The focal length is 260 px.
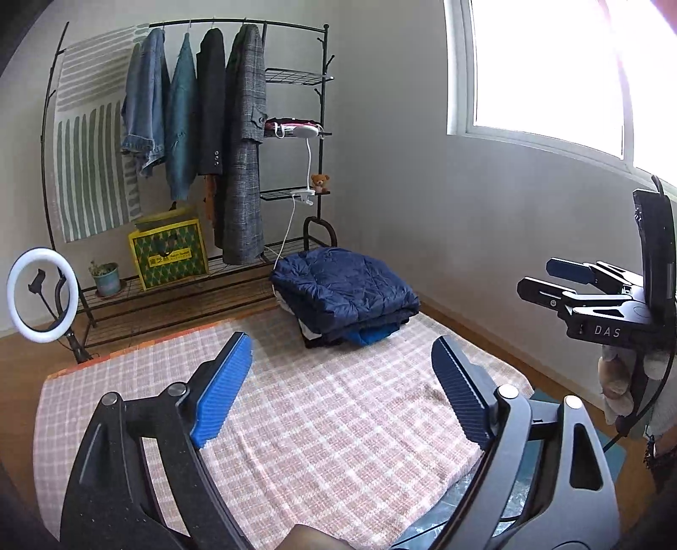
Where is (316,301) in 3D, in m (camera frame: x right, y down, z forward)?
(-0.051, 0.066, 0.587)

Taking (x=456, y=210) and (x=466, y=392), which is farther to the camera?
(x=456, y=210)

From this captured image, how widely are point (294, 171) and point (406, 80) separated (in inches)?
30.50

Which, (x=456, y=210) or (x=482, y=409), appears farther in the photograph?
(x=456, y=210)

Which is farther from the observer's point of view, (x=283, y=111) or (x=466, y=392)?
(x=283, y=111)

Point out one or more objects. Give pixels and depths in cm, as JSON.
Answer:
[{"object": "checked cloth", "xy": [322, 427], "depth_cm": 40.9}]

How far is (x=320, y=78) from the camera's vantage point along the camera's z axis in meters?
1.011

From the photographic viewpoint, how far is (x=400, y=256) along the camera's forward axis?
53.07 inches

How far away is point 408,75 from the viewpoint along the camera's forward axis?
3.125ft

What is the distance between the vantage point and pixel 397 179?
1.221 m

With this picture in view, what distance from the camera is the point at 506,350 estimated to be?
37.10 inches

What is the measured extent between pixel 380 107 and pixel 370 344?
115.7 centimetres

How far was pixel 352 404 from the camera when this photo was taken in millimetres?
465

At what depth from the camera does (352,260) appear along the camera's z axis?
0.784 m

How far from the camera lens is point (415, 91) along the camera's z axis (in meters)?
0.962

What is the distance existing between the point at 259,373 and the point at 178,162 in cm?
67.6

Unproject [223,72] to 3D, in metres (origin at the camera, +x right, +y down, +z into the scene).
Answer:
(-0.368, -0.630, 0.586)

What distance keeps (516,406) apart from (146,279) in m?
1.202
